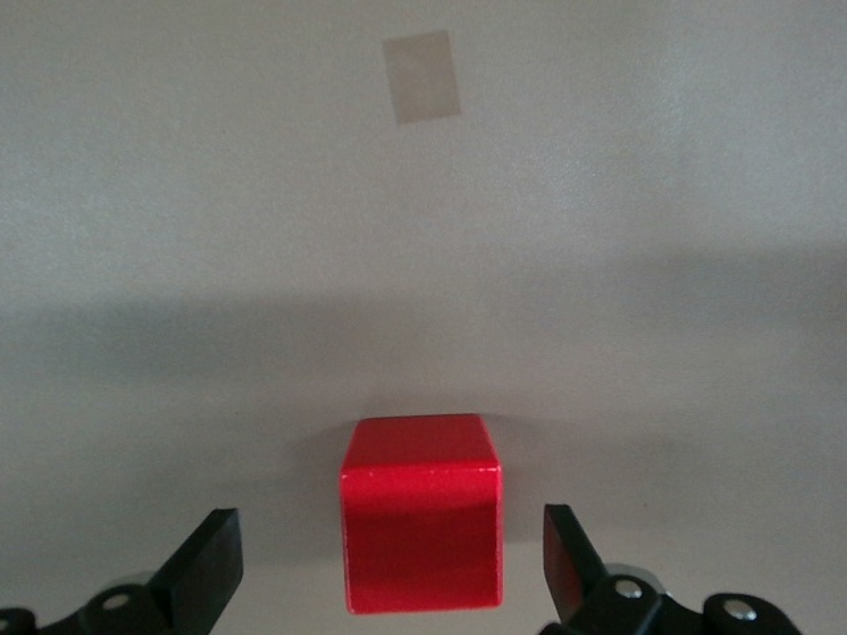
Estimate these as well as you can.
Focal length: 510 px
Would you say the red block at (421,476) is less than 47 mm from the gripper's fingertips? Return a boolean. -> True
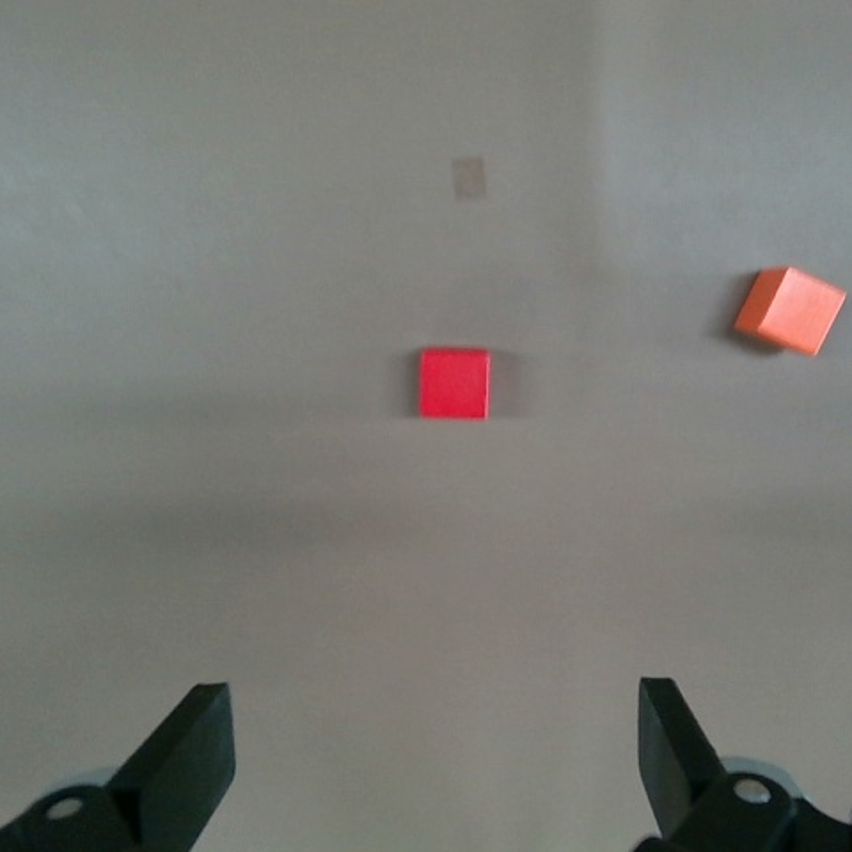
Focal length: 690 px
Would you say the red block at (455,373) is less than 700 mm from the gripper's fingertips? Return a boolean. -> True
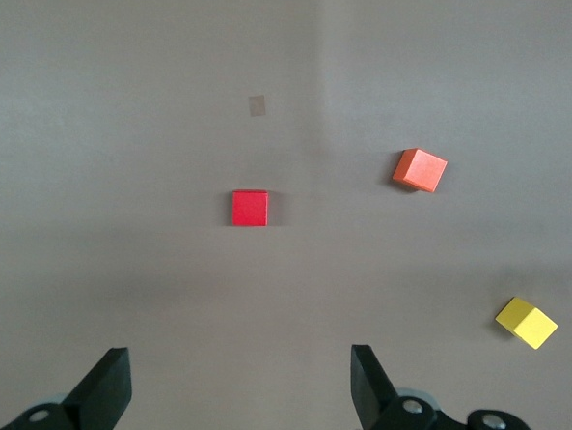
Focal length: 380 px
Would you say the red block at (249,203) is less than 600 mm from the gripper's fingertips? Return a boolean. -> True
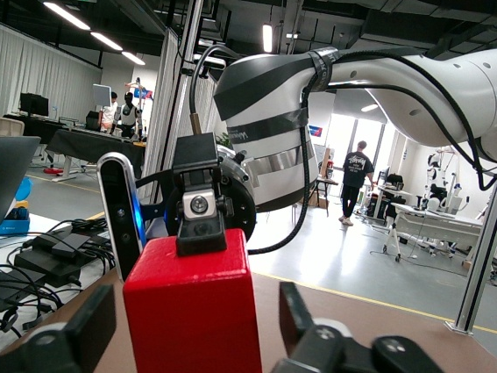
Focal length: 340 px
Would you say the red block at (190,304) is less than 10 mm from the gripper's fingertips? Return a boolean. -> False
